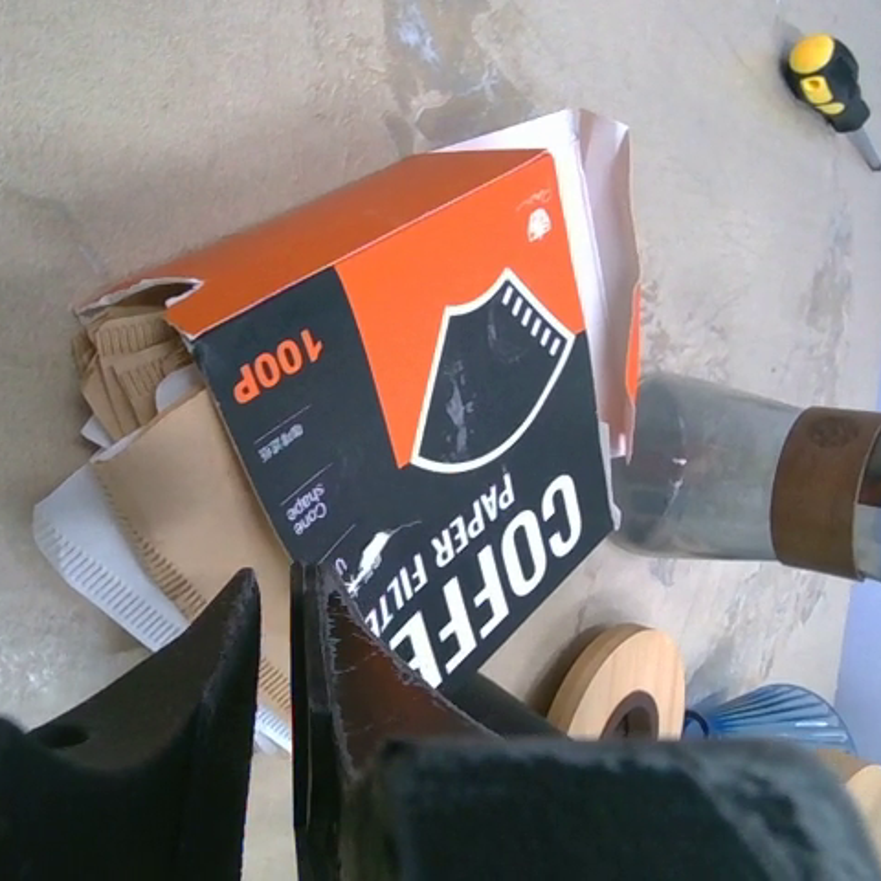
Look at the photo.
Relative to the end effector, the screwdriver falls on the right.
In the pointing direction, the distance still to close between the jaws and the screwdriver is 35 cm.
